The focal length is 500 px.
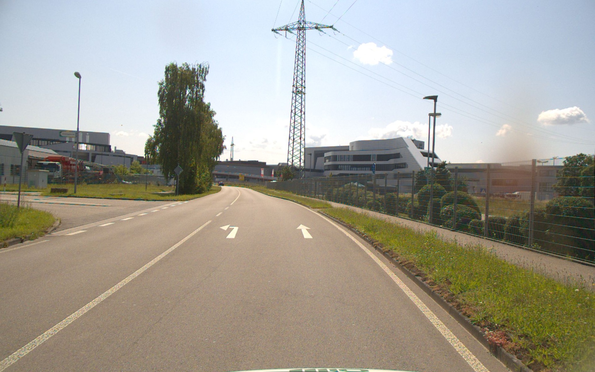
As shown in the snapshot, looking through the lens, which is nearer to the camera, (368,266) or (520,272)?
(520,272)

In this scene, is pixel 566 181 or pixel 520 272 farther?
pixel 566 181

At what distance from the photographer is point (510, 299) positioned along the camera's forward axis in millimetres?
5922

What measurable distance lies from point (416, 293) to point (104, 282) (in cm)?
467

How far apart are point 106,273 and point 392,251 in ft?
18.4

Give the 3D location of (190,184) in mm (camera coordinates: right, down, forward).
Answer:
(-13632, 167, 60968)

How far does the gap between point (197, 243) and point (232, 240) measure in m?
1.07

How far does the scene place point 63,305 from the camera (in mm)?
6257

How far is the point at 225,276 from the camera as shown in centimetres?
830

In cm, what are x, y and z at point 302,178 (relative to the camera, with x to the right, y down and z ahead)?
(9, -57, 6391)

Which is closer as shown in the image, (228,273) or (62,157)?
(228,273)

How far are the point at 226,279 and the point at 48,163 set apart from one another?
6215 centimetres

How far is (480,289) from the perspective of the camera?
21.6 feet

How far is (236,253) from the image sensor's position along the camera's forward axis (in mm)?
10960

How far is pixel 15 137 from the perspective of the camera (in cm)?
1892

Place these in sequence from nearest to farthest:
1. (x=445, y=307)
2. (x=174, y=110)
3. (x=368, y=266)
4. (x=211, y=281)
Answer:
(x=445, y=307)
(x=211, y=281)
(x=368, y=266)
(x=174, y=110)

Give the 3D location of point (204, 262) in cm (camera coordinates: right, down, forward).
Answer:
(-189, 146, 964)

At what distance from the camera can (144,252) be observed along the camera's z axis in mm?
10968

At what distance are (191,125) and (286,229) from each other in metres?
41.9

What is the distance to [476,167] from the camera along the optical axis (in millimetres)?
15678

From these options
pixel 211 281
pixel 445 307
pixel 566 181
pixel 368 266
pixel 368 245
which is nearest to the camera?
pixel 445 307

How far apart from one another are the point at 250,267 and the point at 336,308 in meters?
3.16

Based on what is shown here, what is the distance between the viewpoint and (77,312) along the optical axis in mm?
5904
